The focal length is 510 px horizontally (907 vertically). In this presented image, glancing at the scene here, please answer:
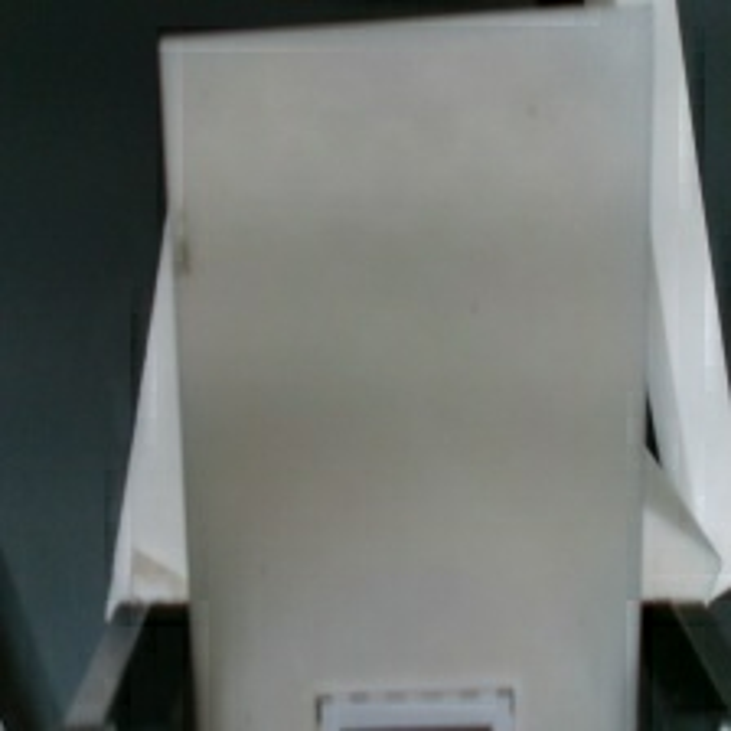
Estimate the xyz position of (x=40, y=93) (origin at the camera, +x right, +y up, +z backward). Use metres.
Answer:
(-0.147, 0.067, -0.229)

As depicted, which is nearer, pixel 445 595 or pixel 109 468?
pixel 445 595

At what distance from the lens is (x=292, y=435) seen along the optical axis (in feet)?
0.238

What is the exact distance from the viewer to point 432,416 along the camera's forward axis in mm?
72

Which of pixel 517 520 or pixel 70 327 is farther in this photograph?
pixel 70 327

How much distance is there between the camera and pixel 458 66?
0.067 m

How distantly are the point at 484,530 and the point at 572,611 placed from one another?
0.050 ft

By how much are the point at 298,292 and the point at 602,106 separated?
4.2cm

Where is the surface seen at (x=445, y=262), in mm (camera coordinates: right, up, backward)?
(10, 7, -70)

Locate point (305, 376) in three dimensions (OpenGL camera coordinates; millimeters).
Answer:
(-9, -1, -72)

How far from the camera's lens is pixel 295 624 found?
0.250ft

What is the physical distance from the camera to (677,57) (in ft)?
0.631

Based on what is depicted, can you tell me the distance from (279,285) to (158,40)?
7.45 inches

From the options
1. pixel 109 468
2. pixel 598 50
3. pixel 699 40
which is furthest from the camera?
pixel 109 468

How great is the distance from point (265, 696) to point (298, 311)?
34mm

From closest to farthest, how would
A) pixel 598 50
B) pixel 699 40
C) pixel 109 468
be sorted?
1. pixel 598 50
2. pixel 699 40
3. pixel 109 468

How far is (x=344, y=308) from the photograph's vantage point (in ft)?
0.231

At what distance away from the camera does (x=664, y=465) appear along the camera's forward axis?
225 millimetres

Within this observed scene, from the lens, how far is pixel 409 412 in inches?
2.84

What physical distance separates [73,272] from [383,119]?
0.225m

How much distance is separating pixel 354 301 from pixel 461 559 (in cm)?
2.6

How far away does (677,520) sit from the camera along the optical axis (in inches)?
8.99

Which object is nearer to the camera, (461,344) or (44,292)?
(461,344)
